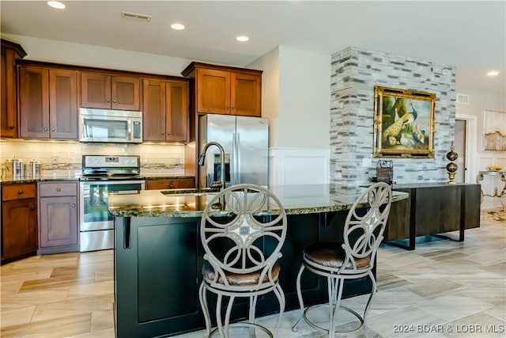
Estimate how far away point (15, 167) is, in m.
3.996
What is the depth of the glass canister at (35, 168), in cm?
415.6
